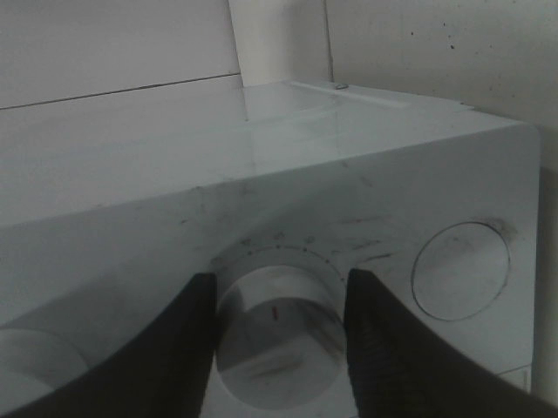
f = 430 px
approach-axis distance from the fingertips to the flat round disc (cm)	2.2
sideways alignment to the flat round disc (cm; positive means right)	6.0
